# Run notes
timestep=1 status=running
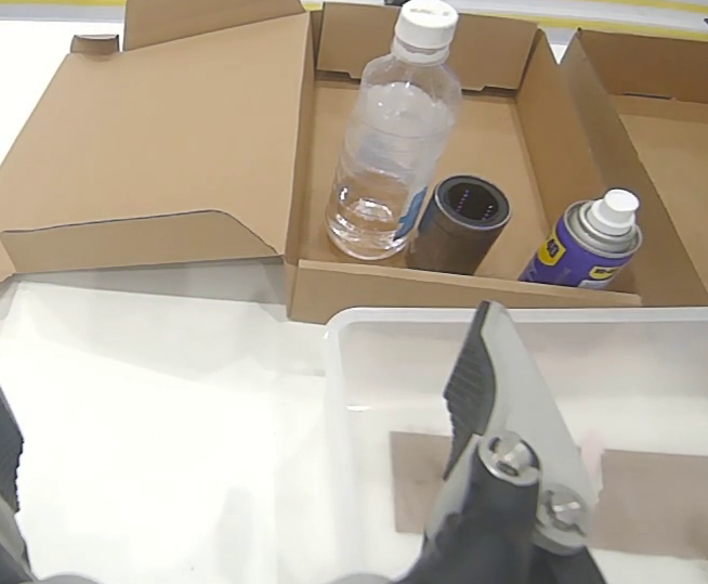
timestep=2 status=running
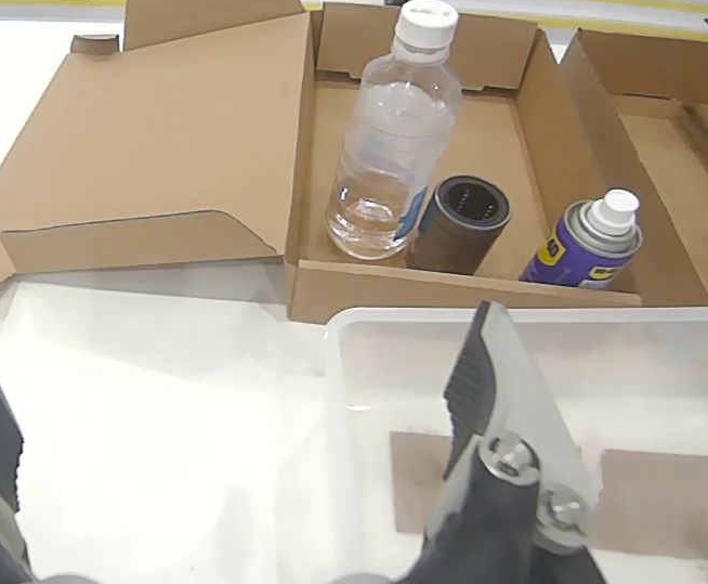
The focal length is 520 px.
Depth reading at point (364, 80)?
0.319 m.

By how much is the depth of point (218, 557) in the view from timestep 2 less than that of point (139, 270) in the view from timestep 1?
0.095 m.

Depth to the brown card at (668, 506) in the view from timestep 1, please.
0.355 m.

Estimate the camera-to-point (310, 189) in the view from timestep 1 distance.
0.451 m.

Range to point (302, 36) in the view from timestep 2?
0.471 m.

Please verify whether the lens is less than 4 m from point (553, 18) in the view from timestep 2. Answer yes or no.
Yes.

